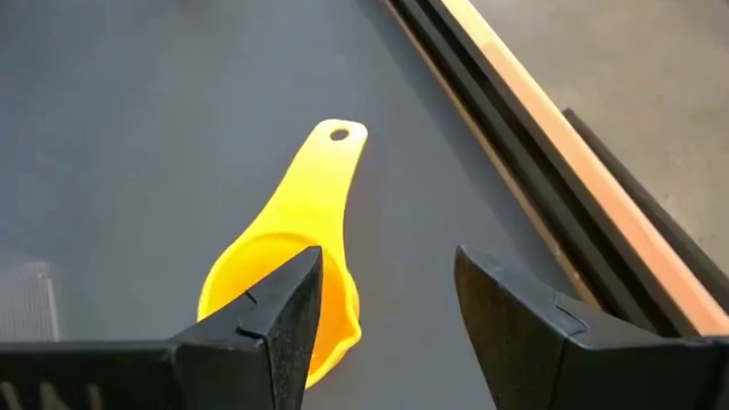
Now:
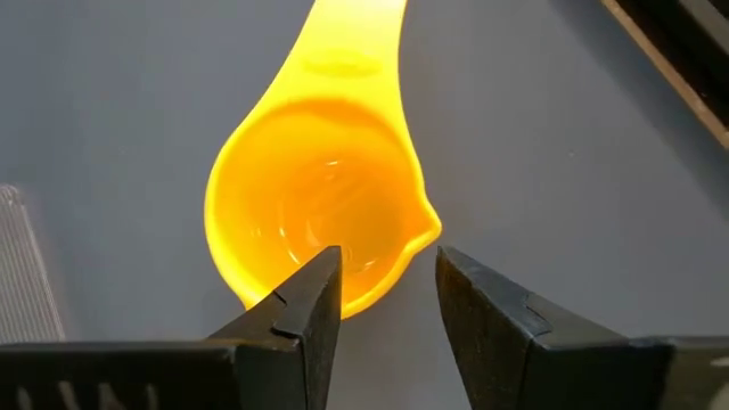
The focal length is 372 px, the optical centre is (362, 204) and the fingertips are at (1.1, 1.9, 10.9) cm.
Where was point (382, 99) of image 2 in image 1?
[330, 235]
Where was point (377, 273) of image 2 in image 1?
[318, 363]
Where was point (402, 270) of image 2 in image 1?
[336, 363]
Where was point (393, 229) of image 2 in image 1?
[330, 332]
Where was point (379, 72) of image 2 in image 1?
[330, 217]
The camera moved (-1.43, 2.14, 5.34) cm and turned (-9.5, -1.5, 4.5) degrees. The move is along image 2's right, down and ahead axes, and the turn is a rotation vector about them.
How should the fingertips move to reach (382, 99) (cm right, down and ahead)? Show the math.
In image 1: (330, 235)
Lens distortion: small
With the camera's turn undone = (330, 235) rotated by (9.5, 1.5, -4.5) degrees = (340, 175)
Parallax in y = 175 - 99 = 76 px
Pixels from centre = 175 - 204 = -29 px
Depth = (focal length * move down - pixels from centre * move ahead) / parallax = (372 * 2.14 - (-29) * 5.34) / 76 = (796.08 - (-154.86)) / 76 = 950.94 / 76 = 12.5 cm
Right of the camera = (x - centre x) * depth / focal length = (382 - 362) * 12.5 / 372 = 0.7 cm
Down from the camera = (y - centre y) * depth / focal length = (99 - 204) * 12.5 / 372 = -3.5 cm
From the fingertips = (right, down, depth) - fingertips = (0.7, -3.5, 12.5) - (1.1, 1.9, 10.9) = (-0.4, -5.4, 1.6) cm
Is that point where the fingertips would close? no
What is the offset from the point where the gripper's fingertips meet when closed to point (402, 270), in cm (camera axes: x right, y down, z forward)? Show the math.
In image 1: (336, 363)
Lens distortion: small
With the camera's turn undone = (336, 363) rotated by (9.5, 1.5, -4.5) degrees = (356, 295)
Parallax in x = 356 - 402 = -46 px
Pixels from centre = 356 - 362 = -6 px
Depth = (focal length * move right - pixels from centre * move ahead) / parallax = (372 * (-1.43) - (-6) * 5.34) / (-46) = (-531.96 - (-32.04)) / (-46) = -499.92 / (-46) = 10.9 cm
Right of the camera = (x - centre x) * depth / focal length = (402 - 362) * 10.9 / 372 = 1.2 cm
Down from the camera = (y - centre y) * depth / focal length = (270 - 204) * 10.9 / 372 = 1.9 cm
From the fingertips = (right, down, depth) - fingertips = (1.2, 1.9, 10.9) - (1.1, 1.9, 10.9) = (0.1, 0.0, 0.0) cm
Is that point where the fingertips would close? yes
